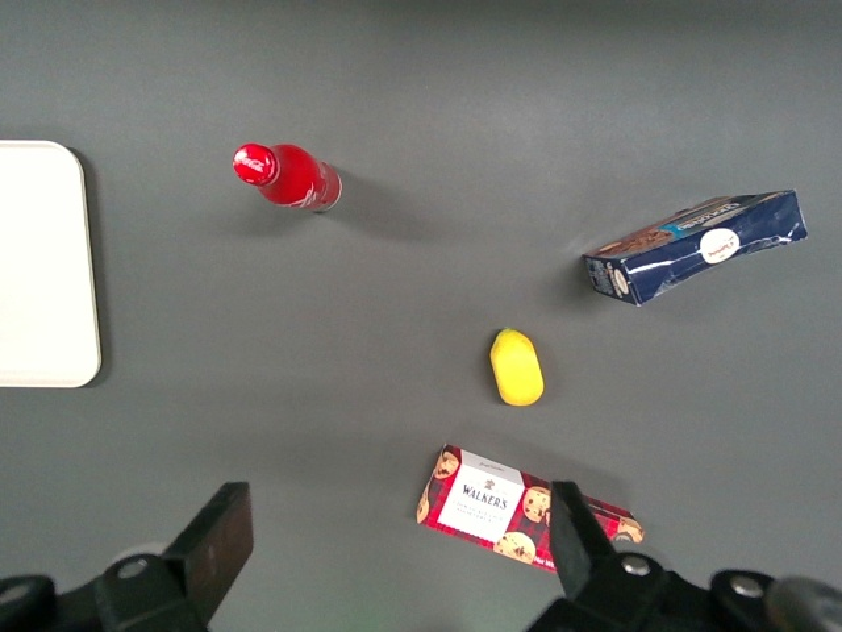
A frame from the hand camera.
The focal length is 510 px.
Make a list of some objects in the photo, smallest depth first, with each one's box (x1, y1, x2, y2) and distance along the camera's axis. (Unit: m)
red bottle: [233, 144, 342, 212], 0.381 m
blue cookie box: [583, 190, 808, 305], 0.403 m
yellow lemon: [489, 328, 543, 406], 0.506 m
red cookie box: [417, 445, 645, 573], 0.531 m
white tray: [0, 141, 100, 387], 0.554 m

